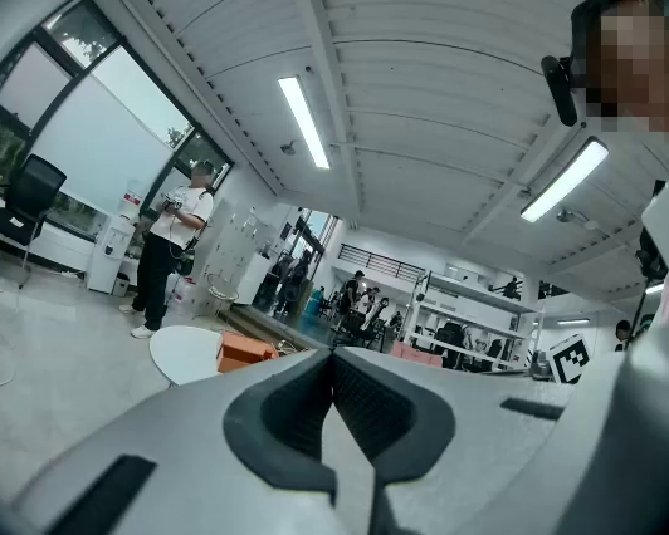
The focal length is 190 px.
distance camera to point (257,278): 12.1 ft.
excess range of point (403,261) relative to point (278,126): 13.0 ft.
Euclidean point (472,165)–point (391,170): 3.4 ft.
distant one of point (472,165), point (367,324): Point (367,324).
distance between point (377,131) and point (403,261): 16.2 ft.
